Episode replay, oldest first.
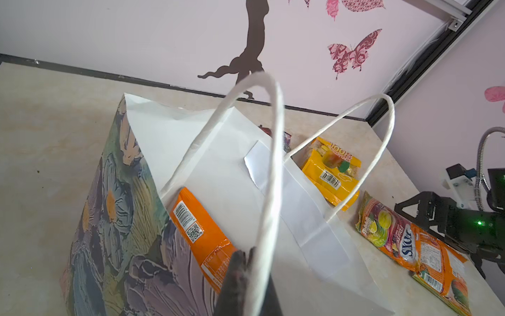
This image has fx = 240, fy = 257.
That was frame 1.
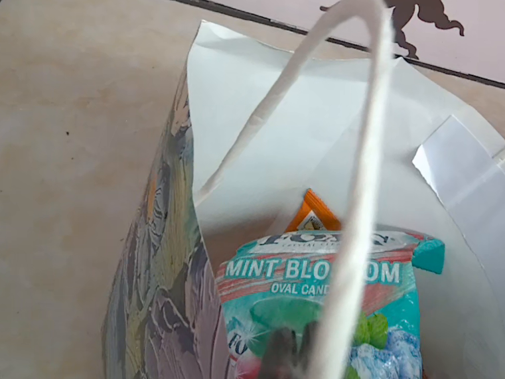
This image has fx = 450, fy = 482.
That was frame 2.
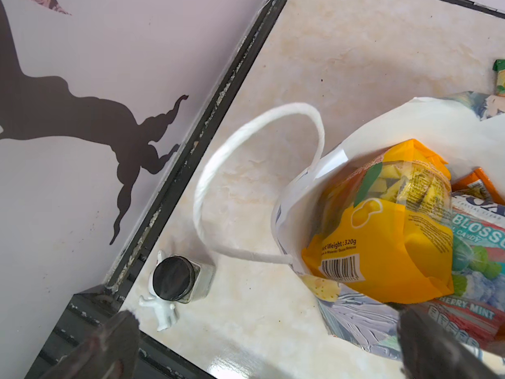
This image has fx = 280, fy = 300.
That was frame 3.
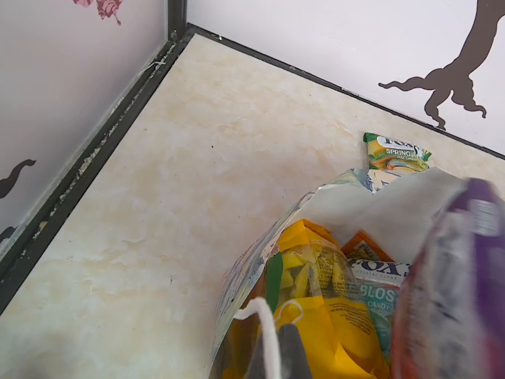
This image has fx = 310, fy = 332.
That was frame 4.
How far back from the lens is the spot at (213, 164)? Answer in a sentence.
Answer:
It's about 494mm away.
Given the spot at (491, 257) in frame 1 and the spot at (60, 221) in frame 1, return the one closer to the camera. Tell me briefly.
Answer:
The spot at (60, 221) in frame 1.
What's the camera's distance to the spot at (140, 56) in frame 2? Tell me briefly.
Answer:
Roughly 543mm from the viewpoint.
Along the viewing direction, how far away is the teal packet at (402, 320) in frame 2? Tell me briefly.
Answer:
Somewhere near 219mm.
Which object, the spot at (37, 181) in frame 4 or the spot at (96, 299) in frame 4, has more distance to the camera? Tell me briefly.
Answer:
the spot at (37, 181) in frame 4
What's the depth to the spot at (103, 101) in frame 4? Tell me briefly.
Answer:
Close to 528mm.
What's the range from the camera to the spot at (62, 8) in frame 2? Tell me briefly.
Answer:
About 550mm.
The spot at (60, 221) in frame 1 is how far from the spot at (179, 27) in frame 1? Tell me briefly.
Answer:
About 438mm apart.
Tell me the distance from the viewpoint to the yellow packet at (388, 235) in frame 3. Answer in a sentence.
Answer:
The camera is 212mm from the yellow packet at (388, 235) in frame 3.
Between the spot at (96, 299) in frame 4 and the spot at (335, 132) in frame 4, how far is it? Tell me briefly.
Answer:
Approximately 461mm.
